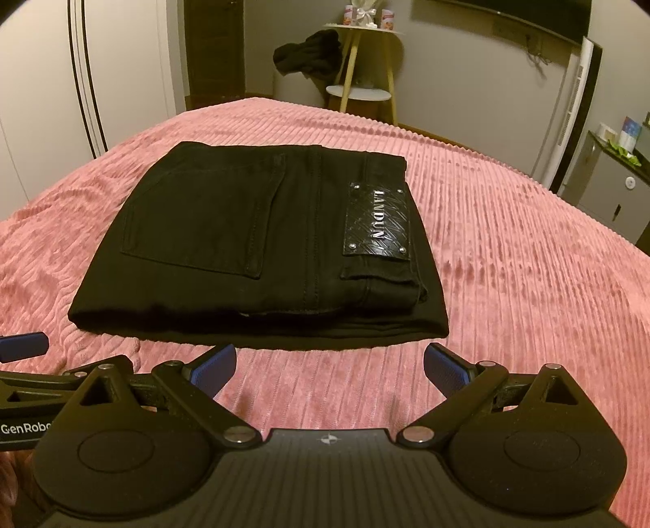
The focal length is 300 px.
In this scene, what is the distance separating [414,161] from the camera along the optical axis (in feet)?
1.433

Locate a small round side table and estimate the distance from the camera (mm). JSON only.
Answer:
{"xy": [359, 93], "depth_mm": 1573}

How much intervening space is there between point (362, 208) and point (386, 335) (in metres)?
0.127

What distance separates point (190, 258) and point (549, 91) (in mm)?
1904

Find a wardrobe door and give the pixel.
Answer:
(40, 81)

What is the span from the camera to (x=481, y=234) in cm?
31.7

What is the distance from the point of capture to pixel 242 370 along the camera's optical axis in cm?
20.0

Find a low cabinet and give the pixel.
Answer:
(613, 190)

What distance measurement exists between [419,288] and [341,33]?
79.56 inches

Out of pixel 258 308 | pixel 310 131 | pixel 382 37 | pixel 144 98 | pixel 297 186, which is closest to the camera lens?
pixel 258 308

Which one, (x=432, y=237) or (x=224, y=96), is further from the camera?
(x=224, y=96)

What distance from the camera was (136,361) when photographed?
19.3 cm

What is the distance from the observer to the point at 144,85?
103.6 centimetres

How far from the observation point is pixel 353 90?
1.589m

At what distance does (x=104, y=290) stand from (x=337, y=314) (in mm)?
199

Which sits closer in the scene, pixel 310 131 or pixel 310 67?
pixel 310 131

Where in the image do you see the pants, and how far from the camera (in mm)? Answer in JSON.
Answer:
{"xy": [252, 252], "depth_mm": 247}

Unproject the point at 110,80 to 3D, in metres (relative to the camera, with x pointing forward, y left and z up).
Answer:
(0.874, 0.945, 0.863)

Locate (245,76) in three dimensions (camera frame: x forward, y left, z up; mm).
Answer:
(2252, 734, 1816)

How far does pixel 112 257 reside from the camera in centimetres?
23.3

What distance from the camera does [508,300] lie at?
252 millimetres
